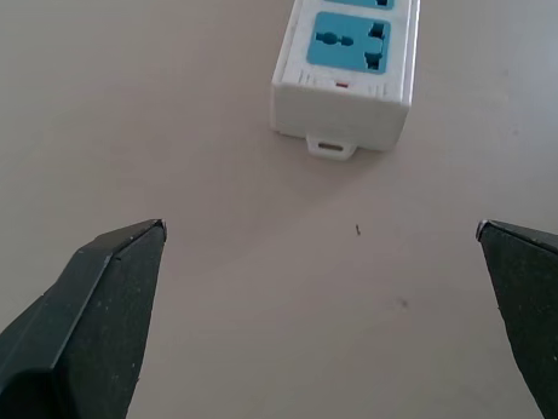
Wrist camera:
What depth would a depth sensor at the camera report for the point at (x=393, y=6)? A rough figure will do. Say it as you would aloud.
Twenty-one centimetres.
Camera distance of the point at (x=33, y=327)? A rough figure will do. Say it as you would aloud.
Six centimetres.
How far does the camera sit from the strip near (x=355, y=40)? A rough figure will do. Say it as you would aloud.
Twenty centimetres.
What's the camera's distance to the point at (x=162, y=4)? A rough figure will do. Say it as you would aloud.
Twenty-six centimetres.
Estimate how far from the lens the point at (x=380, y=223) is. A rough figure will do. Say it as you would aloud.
Twenty centimetres.
